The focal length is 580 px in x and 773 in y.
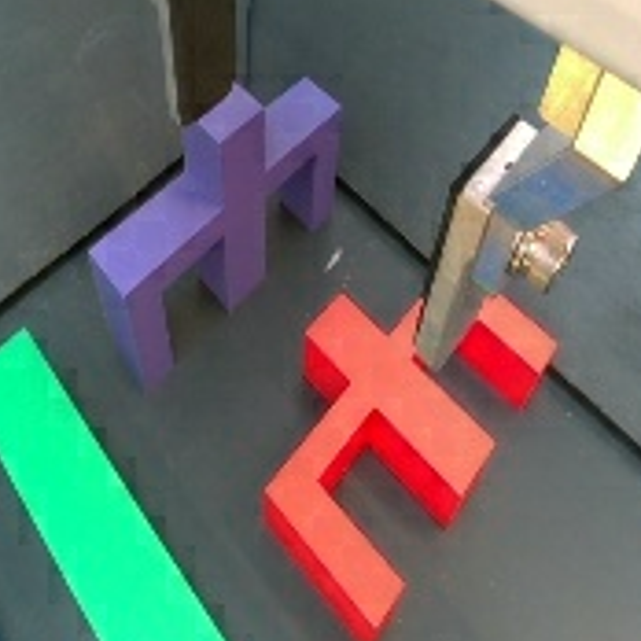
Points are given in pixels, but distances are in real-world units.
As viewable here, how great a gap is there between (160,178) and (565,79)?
33.4cm

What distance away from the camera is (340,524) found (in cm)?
26.3

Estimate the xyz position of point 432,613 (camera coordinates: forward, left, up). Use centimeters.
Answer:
(27.8, -5.3, -10.4)

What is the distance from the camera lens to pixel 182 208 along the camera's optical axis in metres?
0.294

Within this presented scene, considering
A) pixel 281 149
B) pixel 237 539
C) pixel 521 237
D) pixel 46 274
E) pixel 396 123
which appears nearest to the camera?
pixel 521 237

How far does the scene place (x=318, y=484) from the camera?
271 millimetres

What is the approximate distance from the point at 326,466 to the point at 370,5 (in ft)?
0.786

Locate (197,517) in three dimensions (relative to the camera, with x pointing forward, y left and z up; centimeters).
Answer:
(29.0, 6.3, -7.5)

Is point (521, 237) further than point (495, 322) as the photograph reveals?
No

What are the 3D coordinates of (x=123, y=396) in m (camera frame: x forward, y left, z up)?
(0.318, 0.111, -0.032)

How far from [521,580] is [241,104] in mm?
222

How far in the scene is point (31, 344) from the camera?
28.5cm

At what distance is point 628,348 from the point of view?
0.322 m

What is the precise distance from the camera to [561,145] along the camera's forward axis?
10.3 cm

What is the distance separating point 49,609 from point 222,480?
94mm

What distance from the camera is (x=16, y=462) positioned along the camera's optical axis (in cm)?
25.6

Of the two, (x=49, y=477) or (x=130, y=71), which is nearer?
(x=49, y=477)

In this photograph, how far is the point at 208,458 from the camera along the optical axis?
305 mm

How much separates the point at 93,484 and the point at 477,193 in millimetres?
206

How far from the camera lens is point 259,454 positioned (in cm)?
30.8

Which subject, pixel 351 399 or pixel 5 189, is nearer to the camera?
pixel 351 399

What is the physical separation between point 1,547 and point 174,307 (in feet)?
0.446

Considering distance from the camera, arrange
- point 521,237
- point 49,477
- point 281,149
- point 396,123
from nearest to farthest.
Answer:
point 521,237 → point 49,477 → point 281,149 → point 396,123
